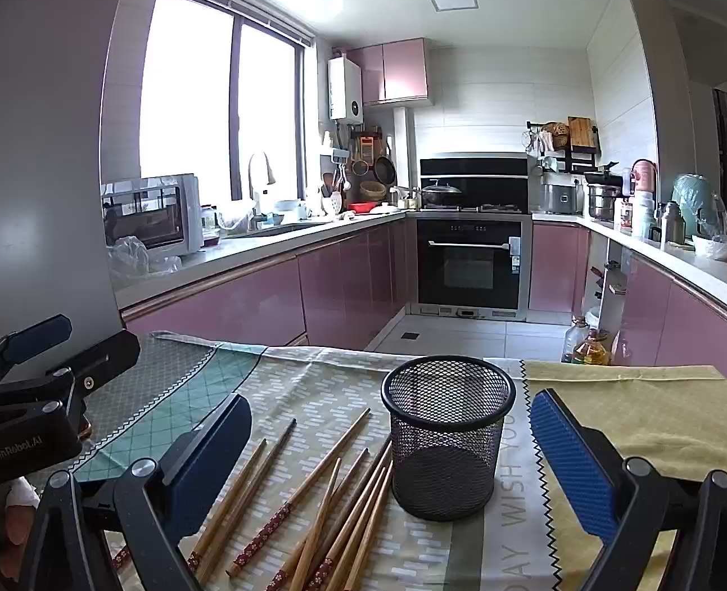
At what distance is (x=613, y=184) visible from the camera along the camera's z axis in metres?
1.52

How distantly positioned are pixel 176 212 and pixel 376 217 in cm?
127.4

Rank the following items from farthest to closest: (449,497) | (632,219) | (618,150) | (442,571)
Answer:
(618,150)
(632,219)
(449,497)
(442,571)

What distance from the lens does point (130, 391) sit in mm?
379

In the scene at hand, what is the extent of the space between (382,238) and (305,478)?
76.56 inches

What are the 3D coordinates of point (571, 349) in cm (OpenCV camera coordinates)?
(103.9, 27.1, 149.3)

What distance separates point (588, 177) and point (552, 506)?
2.10 metres

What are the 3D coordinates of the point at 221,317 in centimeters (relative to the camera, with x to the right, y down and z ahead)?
(-39.0, 6.0, 89.3)

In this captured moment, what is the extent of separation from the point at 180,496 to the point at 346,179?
2.66m

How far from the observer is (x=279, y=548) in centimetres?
18.7

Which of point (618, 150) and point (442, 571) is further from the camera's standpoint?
point (618, 150)

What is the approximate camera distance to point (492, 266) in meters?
2.27

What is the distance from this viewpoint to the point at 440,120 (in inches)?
101.99

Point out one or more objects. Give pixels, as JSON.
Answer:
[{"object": "black mesh cup", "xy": [447, 437]}]

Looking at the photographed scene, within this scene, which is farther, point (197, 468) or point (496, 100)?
point (496, 100)

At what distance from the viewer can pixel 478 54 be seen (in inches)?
89.53

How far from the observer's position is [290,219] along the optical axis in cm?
201.6

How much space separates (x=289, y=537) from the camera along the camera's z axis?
0.20 metres
